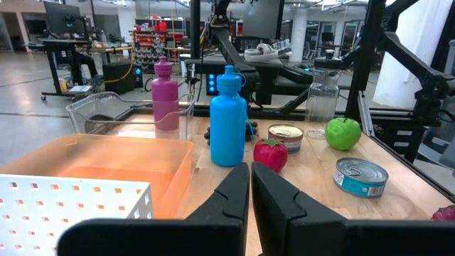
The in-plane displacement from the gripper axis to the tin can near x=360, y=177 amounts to 8 inches right and 6 inches down.
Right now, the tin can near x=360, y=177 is 14 inches from the gripper tips.
